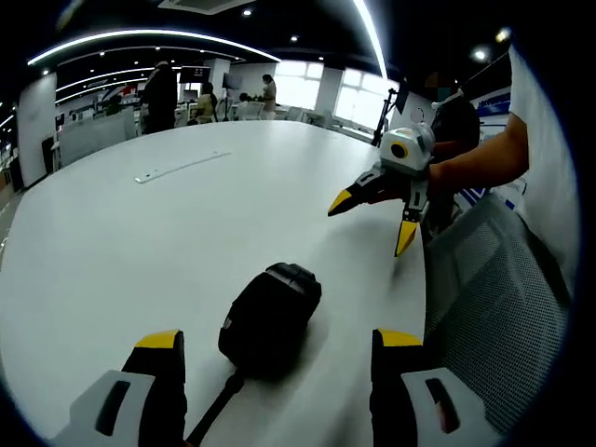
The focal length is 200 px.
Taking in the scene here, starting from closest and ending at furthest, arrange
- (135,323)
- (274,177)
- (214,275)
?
(135,323) → (214,275) → (274,177)

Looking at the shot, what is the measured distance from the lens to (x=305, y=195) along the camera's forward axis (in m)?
0.392

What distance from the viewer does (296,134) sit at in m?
0.920

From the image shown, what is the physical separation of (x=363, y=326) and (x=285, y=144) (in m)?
0.696

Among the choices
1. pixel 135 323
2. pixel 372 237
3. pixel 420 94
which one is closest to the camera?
pixel 135 323

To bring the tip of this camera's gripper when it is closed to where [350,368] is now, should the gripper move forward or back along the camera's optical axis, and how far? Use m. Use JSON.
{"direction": "forward", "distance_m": 0.034}

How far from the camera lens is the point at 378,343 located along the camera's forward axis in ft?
0.285

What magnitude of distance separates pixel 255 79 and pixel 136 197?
6747 mm

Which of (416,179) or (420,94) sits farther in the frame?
(420,94)

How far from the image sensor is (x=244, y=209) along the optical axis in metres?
0.316

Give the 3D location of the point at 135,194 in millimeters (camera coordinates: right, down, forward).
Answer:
(-305, -85, 302)

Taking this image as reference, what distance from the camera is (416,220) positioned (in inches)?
8.88

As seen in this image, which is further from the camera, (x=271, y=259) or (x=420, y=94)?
(x=420, y=94)

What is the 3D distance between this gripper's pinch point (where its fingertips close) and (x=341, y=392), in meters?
0.092

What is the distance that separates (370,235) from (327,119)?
3933mm

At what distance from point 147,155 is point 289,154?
0.468 metres

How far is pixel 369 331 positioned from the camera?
0.183 meters

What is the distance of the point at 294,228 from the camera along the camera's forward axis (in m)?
0.299

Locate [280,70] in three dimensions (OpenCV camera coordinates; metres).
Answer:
(-0.223, -5.081, 4.446)

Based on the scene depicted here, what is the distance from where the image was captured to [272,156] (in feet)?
1.819

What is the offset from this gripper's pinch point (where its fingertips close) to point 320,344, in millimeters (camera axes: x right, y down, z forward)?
(28, 45, 52)

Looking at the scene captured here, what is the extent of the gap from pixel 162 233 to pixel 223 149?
16.29 inches

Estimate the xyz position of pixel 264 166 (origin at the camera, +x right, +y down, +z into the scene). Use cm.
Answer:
(-6.2, -17.9, 47.9)

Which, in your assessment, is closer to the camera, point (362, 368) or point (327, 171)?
point (362, 368)

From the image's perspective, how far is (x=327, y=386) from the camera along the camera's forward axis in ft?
0.442

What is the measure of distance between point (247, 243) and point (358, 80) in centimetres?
563.1

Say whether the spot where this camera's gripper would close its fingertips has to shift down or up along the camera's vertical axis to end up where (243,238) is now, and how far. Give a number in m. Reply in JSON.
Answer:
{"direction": "up", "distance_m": 0.055}
